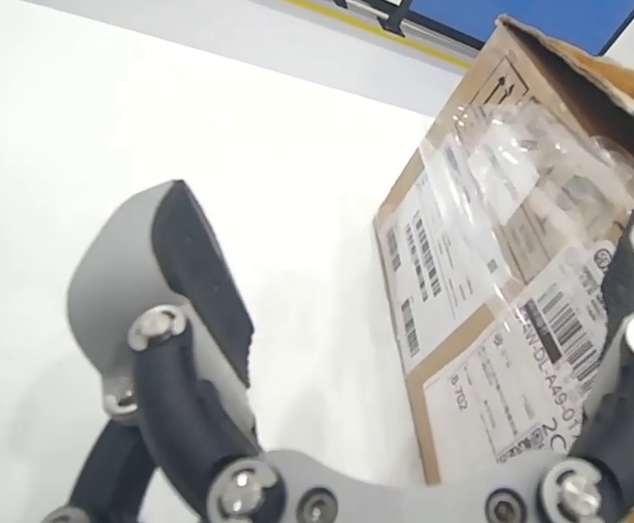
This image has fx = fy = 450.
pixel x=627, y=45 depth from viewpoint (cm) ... 242
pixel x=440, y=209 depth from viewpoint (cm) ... 23
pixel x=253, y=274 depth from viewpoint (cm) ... 26
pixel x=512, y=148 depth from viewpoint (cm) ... 19
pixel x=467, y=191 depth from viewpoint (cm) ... 21
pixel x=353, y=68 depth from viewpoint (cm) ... 182
